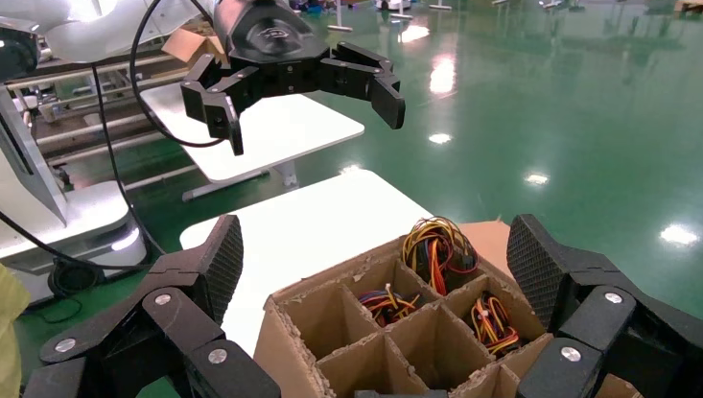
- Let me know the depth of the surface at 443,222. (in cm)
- 55.4 centimeters
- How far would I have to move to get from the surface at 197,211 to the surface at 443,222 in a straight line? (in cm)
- 196.8 centimeters
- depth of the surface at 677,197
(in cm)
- 214.7 centimeters
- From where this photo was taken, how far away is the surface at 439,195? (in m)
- 2.308 meters
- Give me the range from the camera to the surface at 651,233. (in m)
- 1.919 meters
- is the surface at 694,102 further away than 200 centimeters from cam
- yes
